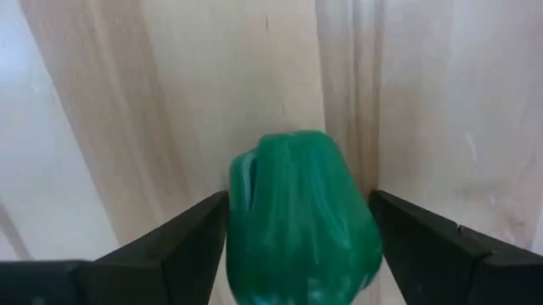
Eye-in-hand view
How distant is the green toy vegetable located at [301, 222] from the gripper fingertips? Answer in a sentence. The gap between the jaw tips and the green toy vegetable located at [301, 222] is about 1.1 in.
